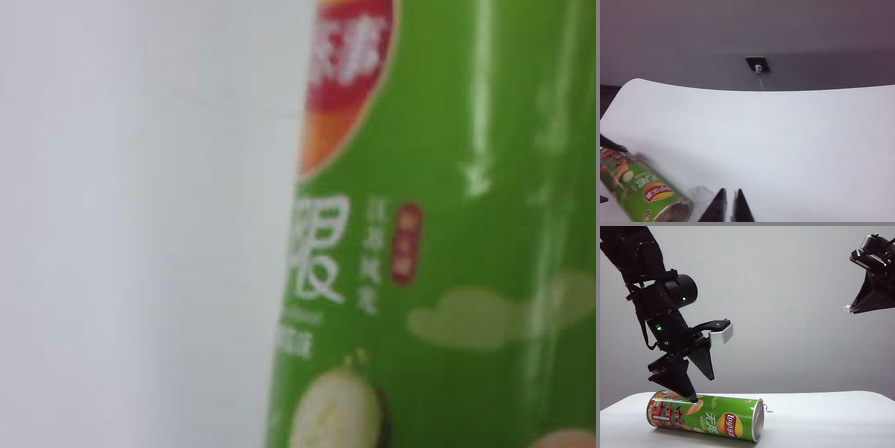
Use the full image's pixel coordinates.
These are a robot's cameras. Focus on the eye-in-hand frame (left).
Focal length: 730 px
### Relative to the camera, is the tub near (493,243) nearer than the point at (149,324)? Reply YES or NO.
YES

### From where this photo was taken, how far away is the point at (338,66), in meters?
Approximately 0.116 meters.

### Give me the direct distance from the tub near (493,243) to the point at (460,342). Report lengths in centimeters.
I get 1.5 centimeters.

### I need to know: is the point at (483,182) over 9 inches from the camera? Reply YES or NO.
NO

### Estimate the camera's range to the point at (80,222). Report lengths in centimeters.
21.6 centimeters from the camera.

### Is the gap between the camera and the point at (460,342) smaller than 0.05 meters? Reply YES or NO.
NO

